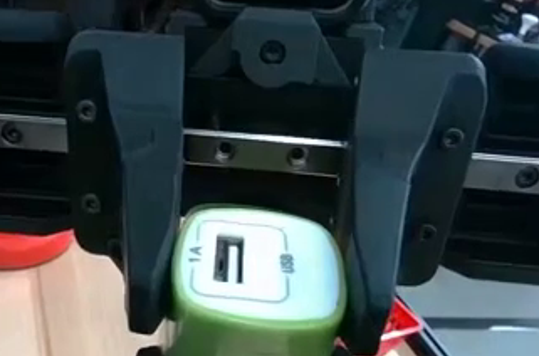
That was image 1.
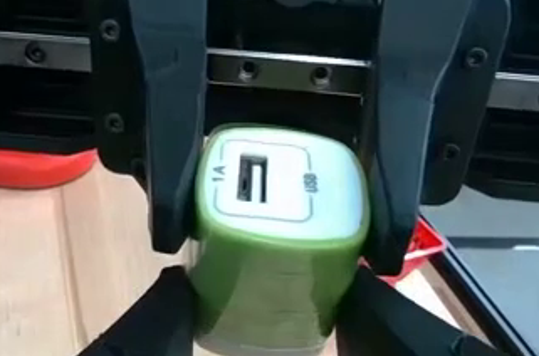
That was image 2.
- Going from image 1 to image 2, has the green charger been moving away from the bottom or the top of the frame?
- the bottom
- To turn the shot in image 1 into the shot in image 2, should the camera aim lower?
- yes
